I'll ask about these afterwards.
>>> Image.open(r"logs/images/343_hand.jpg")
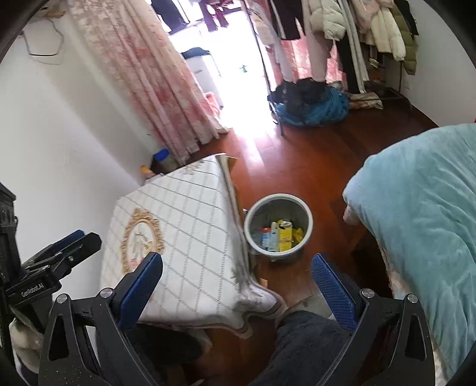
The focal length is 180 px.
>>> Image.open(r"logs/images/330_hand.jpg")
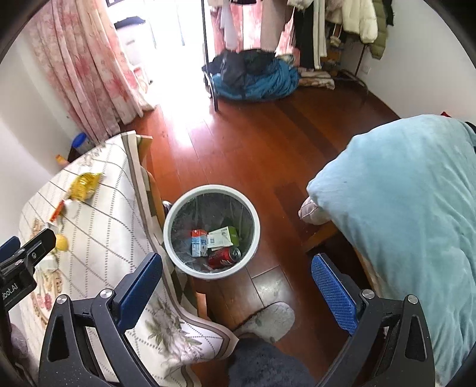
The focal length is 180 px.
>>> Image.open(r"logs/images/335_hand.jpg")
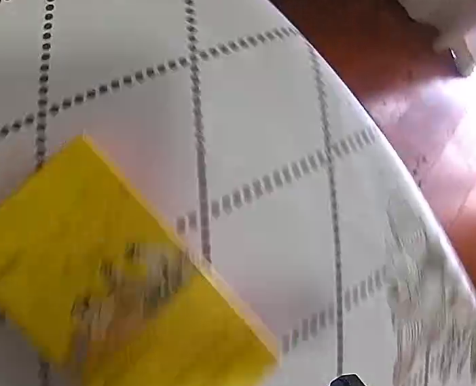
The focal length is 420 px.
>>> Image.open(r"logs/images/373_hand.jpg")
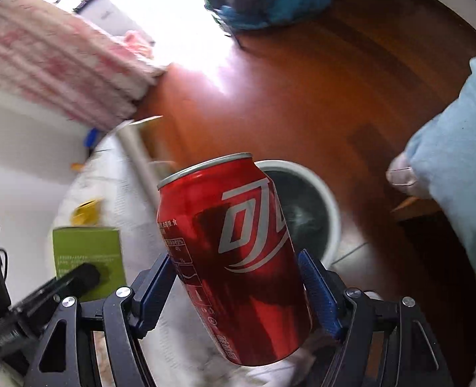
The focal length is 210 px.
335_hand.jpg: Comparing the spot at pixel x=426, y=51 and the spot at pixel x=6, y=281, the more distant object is the spot at pixel x=426, y=51.
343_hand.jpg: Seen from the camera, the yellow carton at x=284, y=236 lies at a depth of 747mm.
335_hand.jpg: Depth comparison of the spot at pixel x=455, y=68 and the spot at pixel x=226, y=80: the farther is the spot at pixel x=455, y=68.
